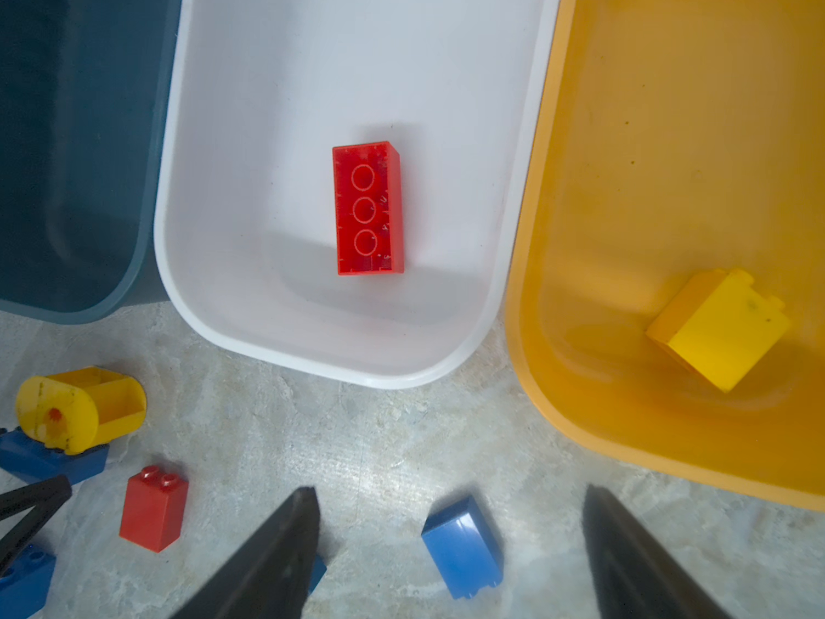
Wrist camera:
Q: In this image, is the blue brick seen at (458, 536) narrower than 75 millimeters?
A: yes
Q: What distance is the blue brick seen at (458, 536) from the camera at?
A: 202 millimeters
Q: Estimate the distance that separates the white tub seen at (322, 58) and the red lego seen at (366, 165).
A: 79 millimeters
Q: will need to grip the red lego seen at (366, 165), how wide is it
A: 35 millimeters
